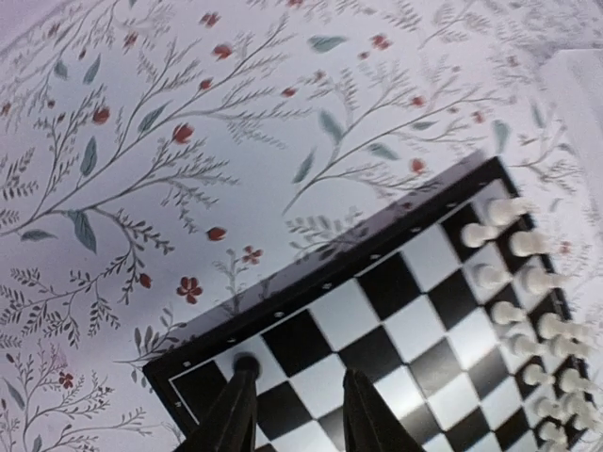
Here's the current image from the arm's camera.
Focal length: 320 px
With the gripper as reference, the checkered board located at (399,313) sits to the right.
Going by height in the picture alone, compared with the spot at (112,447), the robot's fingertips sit higher.
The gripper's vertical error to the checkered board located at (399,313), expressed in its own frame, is 4 centimeters down.
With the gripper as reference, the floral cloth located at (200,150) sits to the left.
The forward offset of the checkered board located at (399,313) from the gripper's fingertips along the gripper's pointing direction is 8 centimeters.
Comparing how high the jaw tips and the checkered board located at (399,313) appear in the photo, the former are lower.
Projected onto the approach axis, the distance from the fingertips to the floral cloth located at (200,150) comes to 14 centimeters.
